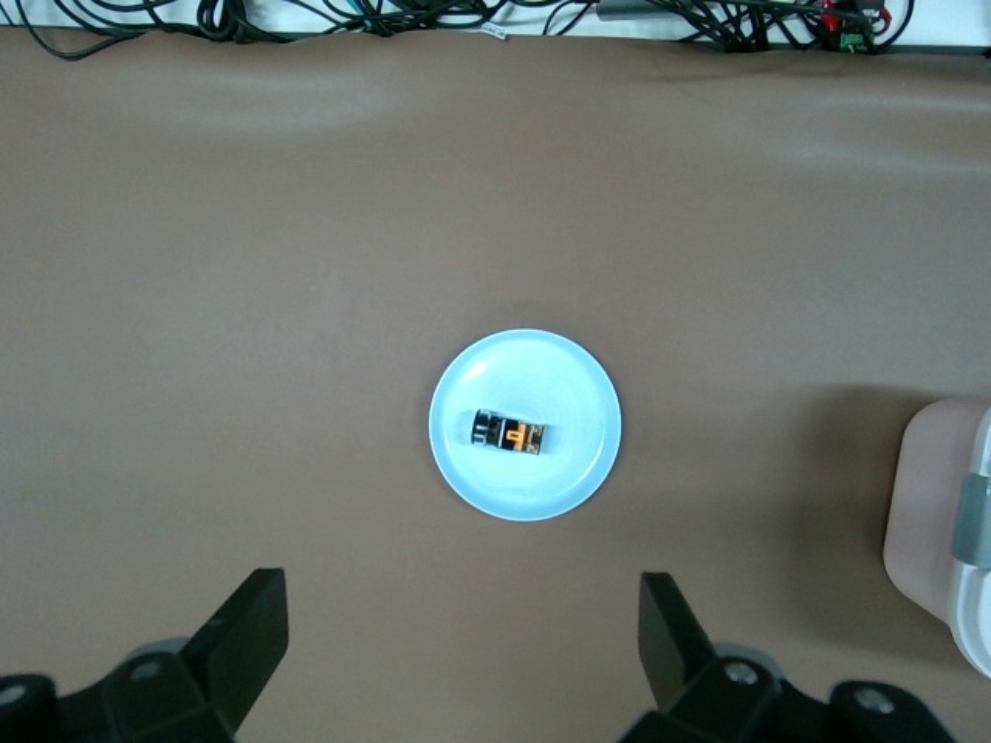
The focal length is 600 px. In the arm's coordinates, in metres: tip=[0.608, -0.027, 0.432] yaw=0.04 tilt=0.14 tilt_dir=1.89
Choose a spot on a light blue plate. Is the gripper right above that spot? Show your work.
Light blue plate: at (528, 375)
Spot straight below the gripper: (508, 458)
Error right in the picture ≈ 0.022 m
Error up in the picture ≈ 0.082 m
Picture right, in the arm's axes = (cos(yaw), sin(yaw)) = (cos(0.04), sin(0.04)) = (0.999, 0.040)
Picture up, in the arm's axes = (-sin(yaw), cos(yaw)) = (-0.040, 0.999)
Move = error right × picture right + error up × picture up = 0.022 × (0.999, 0.040) + 0.082 × (-0.040, 0.999) = (0.019, 0.083) m
New position = tip + move = (0.608, -0.027) + (0.019, 0.083) = (0.627, 0.056) m
Distance to move = √(0.019² + 0.083²) = 0.085 m
Lined up (within 0.02 m)? 0.085 ≥ 0.02, so no
